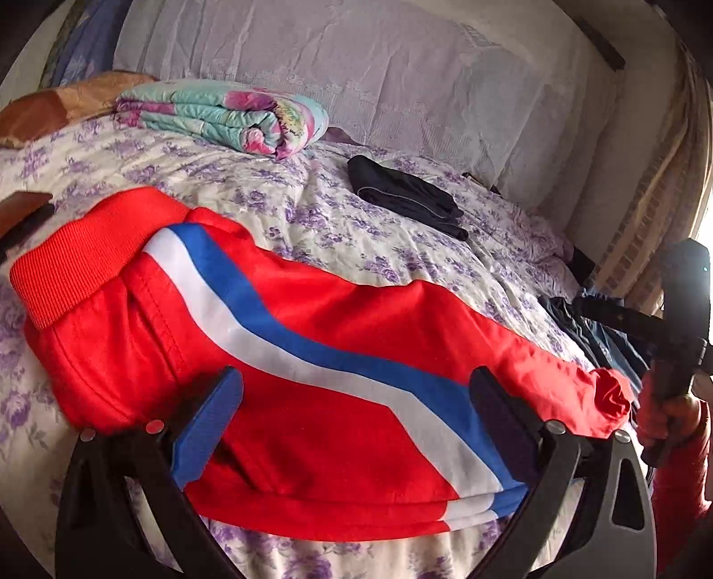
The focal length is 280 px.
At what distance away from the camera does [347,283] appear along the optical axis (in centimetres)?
19.1

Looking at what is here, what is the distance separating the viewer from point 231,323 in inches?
4.80

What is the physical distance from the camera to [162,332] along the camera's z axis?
9.0 cm

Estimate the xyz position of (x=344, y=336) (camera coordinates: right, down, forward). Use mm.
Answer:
(-7, 28, 161)

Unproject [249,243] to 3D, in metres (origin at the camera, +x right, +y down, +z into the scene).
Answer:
(-0.057, -0.025, 0.139)

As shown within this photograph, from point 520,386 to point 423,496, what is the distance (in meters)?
0.153

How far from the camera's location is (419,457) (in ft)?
0.370

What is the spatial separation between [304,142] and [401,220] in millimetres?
252

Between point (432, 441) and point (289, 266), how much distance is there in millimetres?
126

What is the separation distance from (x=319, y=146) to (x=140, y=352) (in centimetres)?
73.0

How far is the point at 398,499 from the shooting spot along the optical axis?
91 millimetres

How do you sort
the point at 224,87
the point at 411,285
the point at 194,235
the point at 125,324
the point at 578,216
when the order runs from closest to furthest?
1. the point at 125,324
2. the point at 194,235
3. the point at 411,285
4. the point at 224,87
5. the point at 578,216

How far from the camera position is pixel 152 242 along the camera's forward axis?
9.4 cm

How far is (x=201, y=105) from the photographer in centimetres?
36.5

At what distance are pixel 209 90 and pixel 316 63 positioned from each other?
437mm

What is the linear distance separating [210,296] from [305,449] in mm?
80

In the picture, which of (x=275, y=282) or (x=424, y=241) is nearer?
(x=275, y=282)

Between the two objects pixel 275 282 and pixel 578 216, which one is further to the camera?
pixel 578 216

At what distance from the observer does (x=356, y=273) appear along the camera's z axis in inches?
10.26

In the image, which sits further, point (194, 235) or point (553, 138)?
point (553, 138)

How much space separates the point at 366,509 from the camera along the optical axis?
0.084m

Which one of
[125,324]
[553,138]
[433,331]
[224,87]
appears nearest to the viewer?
[125,324]

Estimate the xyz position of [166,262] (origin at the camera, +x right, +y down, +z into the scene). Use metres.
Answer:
(-0.081, -0.012, 0.097)
